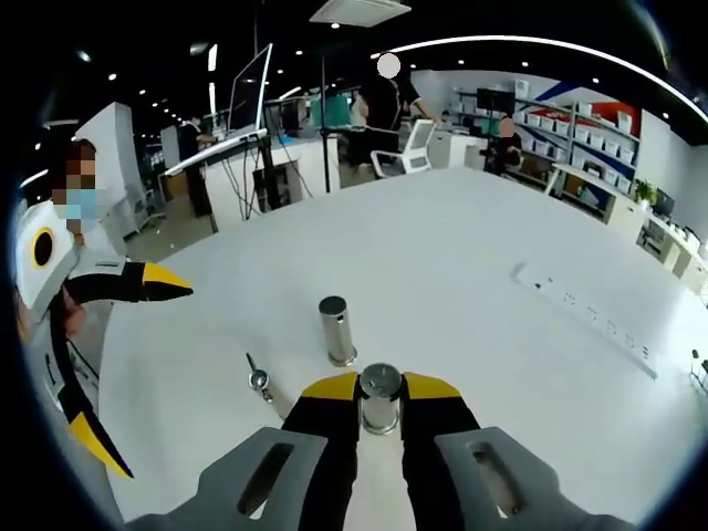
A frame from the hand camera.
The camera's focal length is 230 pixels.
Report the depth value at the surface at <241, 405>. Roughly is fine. By my estimate, the surface at <241, 405> is 149 mm from the camera.
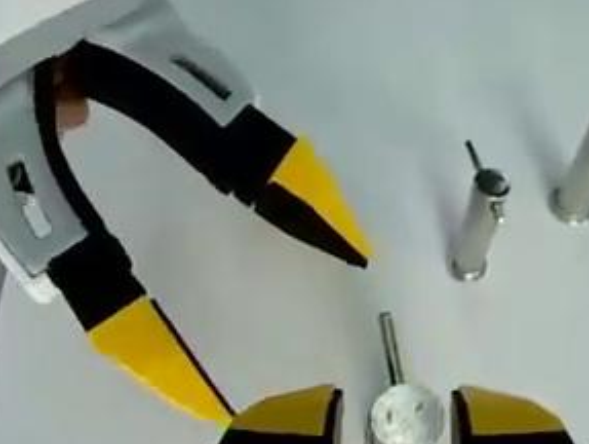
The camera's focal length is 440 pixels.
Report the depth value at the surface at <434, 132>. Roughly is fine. By my estimate, the surface at <434, 132> is 239 mm from the camera.
